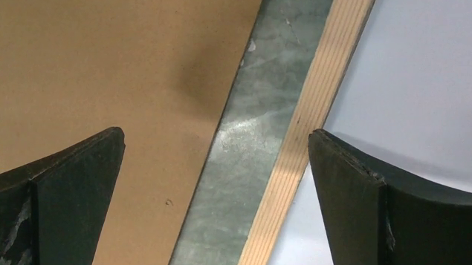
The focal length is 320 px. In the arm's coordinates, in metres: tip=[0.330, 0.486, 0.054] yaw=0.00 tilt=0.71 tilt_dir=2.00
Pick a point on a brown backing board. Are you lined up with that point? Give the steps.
Brown backing board: pixel (82, 16)
Going straight down, the gripper lands at: (241, 113)
Error right in the image ≈ -0.101 m
Error up in the image ≈ 0.054 m
Image right, in the arm's axes = (cos(yaw), sin(yaw)) = (cos(0.00), sin(0.00)) = (1.000, 0.000)
Image up, in the arm's axes = (-sin(yaw), cos(yaw)) = (0.000, 1.000)
Move = error right × image right + error up × image up = -0.101 × (1.000, 0.000) + 0.054 × (0.000, 1.000) = (-0.101, 0.054) m
Goal = tip + move = (0.330, 0.486) + (-0.101, 0.054) = (0.229, 0.540) m
Length of the move = √((-0.101)² + 0.054²) = 0.115 m
Lined up (within 0.02 m)? 0.115 ≥ 0.02, so no
